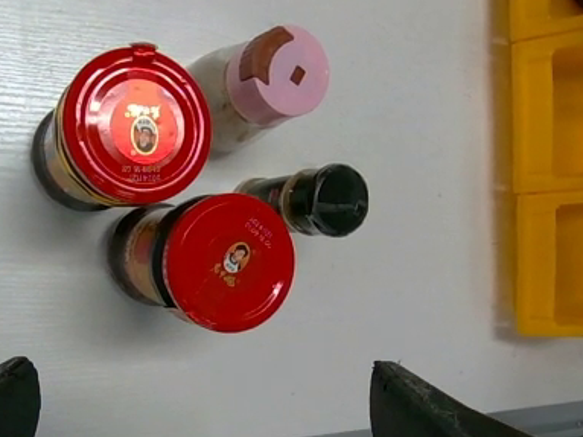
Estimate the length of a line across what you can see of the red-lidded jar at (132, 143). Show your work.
Actual span ~ 6.3 cm
Endpoints: (64, 91), (186, 184)
Apparent span = sqrt((186 - 64)**2 + (184 - 91)**2) = 153 px
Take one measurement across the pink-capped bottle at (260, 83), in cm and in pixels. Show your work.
Actual span ~ 4.5 cm
Endpoints: (244, 42), (277, 124)
Apparent span = sqrt((277 - 244)**2 + (124 - 42)**2) = 88 px
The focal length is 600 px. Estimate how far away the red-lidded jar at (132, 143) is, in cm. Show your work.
Distance = focal length * actual span / apparent span = 600 * 6.3 / 153 = 24.7 cm
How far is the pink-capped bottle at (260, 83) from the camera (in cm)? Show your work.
Distance = focal length * actual span / apparent span = 600 * 4.5 / 88 = 30.7 cm
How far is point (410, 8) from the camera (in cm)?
46.3
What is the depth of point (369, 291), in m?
0.478
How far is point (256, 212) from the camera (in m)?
0.283
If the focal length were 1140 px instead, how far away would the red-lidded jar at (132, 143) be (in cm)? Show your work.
Distance = focal length * actual span / apparent span = 1140 * 6.3 / 153 = 46.9 cm
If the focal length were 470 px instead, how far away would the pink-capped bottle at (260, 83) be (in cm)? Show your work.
Distance = focal length * actual span / apparent span = 470 * 4.5 / 88 = 24.0 cm
